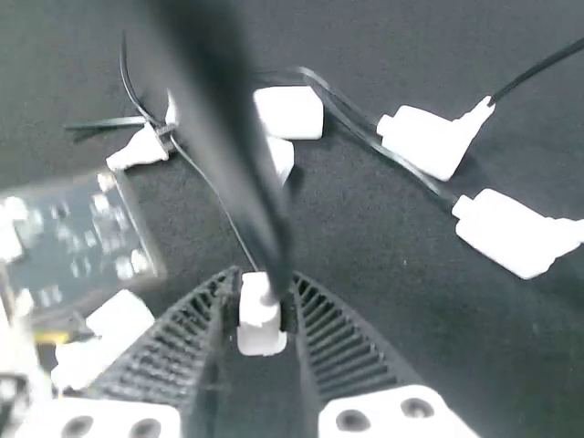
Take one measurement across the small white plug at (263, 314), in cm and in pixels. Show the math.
Real span ≈ 1.2 cm
Edges: (239, 314), (280, 314)
Span in pixels = 280 - 239 = 41 px
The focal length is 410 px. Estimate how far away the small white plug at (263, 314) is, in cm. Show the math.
Depth = focal length · real span / span in pixels = 410 · 1.2 / 41 = 12.0 cm
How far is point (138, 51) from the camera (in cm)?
32.6
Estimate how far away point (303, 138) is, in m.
0.280
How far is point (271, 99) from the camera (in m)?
0.274
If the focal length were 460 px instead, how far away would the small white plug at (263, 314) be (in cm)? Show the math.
Depth = focal length · real span / span in pixels = 460 · 1.2 / 41 = 13.5 cm
